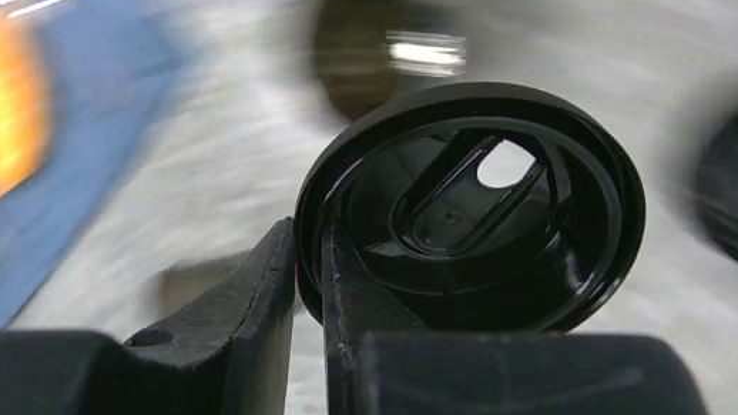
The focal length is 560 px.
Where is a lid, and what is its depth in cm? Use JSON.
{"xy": [486, 203], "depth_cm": 15.7}
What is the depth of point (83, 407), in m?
0.041
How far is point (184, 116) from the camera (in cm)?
45.2
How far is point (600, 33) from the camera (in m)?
0.297
